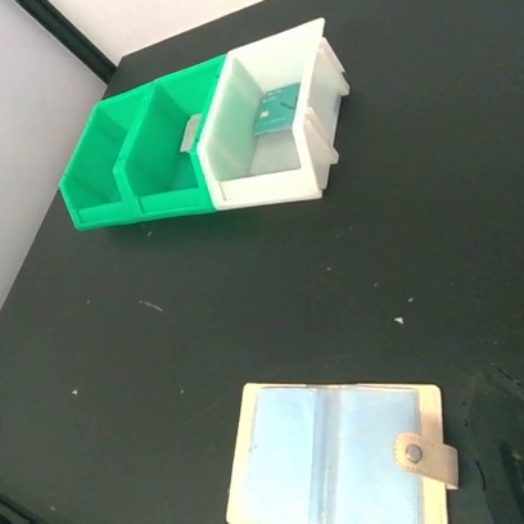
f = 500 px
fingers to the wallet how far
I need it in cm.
Roughly 30.3cm.

